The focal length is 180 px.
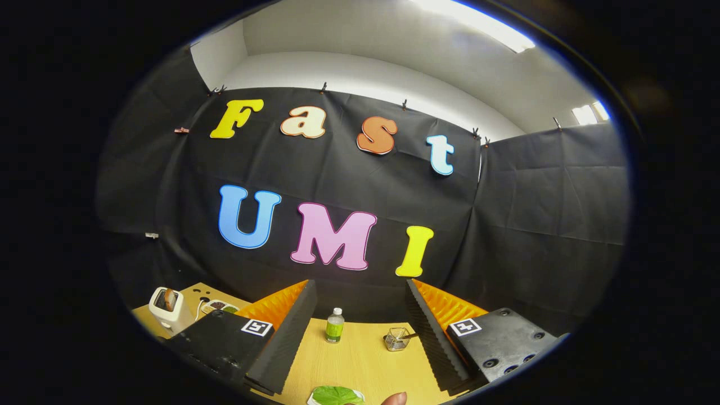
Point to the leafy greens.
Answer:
(336,395)

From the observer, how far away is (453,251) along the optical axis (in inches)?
36.81

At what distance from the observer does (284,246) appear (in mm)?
755

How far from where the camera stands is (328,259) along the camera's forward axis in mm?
787

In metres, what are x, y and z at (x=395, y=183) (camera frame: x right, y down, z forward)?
(0.149, -0.145, 0.874)

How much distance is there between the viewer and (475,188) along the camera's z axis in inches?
38.88

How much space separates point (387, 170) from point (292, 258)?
2.133ft

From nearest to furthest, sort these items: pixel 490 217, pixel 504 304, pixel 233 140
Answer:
pixel 504 304
pixel 233 140
pixel 490 217

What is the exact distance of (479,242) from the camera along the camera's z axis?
0.872 m

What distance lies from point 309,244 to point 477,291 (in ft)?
2.933

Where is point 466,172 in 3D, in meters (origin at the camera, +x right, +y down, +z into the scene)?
(0.609, -0.255, 0.974)

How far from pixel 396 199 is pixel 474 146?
741 mm

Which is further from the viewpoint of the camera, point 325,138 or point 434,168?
point 434,168

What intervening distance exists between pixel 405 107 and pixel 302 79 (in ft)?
2.428

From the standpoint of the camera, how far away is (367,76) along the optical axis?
1.016 metres

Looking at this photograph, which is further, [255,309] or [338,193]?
[338,193]

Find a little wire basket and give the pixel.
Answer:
(397, 338)

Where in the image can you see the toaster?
(166,308)

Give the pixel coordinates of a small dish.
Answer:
[220, 306]

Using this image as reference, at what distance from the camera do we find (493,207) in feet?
2.799

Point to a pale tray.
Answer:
(311, 401)

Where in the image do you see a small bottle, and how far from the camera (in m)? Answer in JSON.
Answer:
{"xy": [334, 325], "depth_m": 0.513}

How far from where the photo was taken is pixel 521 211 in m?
0.680
